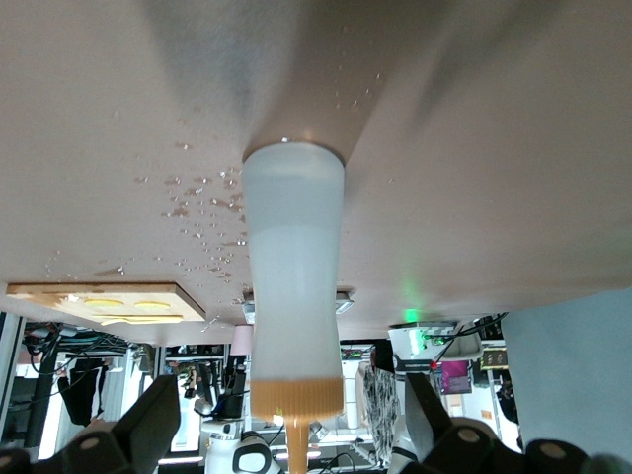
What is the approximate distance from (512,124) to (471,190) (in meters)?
0.089

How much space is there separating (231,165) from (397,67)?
132 mm

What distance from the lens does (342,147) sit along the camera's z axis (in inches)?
9.74

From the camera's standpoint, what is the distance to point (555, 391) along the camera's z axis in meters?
1.710

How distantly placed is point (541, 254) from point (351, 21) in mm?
465

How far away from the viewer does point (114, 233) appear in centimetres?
37.9

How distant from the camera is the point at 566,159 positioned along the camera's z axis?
270mm

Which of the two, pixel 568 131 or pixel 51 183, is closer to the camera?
pixel 568 131

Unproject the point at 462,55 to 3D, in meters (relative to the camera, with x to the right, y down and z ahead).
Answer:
(0.067, -0.085, 0.176)

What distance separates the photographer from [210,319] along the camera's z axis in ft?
3.344

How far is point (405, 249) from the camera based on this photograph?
1.531 ft

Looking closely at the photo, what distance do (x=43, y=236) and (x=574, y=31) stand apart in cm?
45.3

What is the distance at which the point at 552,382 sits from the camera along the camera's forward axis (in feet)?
5.662

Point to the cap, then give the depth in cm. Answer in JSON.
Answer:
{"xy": [295, 405], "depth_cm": 19.1}

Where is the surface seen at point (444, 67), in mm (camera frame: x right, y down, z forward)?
(61, -82, 183)

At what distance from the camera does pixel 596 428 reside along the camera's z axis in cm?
147.9

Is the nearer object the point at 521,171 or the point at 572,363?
the point at 521,171

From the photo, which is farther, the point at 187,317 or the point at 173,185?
the point at 187,317
